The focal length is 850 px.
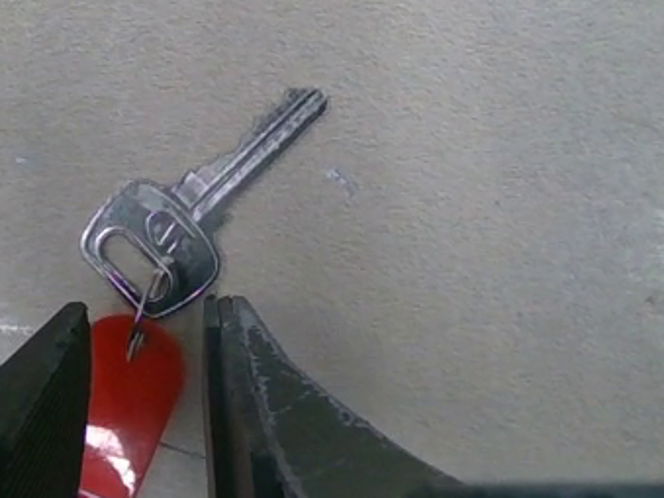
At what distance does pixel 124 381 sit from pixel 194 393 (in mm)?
14

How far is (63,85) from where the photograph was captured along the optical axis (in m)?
0.150

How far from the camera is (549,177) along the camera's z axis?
0.161 meters

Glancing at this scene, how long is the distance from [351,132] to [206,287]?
39mm

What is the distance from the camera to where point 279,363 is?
12.1 cm

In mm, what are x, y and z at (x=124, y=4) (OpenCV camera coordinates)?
(-38, -45, 148)

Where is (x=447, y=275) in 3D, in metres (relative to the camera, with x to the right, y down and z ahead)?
(0.021, 0.005, 0.163)

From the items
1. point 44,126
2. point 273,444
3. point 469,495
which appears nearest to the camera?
point 469,495

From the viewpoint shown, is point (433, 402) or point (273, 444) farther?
point (433, 402)

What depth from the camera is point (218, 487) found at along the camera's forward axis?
0.512ft

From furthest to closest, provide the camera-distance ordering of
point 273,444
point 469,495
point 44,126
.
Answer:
point 44,126
point 273,444
point 469,495

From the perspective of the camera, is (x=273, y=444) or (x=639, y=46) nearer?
(x=273, y=444)

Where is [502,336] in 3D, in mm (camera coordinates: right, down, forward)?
(31, 16, 166)

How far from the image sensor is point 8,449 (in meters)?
0.084

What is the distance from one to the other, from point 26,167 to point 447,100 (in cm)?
7.9

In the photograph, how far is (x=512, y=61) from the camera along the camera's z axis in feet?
0.513

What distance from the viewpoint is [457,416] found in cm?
16.9

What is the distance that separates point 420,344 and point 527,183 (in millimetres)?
36

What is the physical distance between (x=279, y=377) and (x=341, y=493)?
0.038 meters

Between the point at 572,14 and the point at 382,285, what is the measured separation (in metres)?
0.059

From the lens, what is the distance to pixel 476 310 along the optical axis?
0.165 meters

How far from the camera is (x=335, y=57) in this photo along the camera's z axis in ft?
0.503
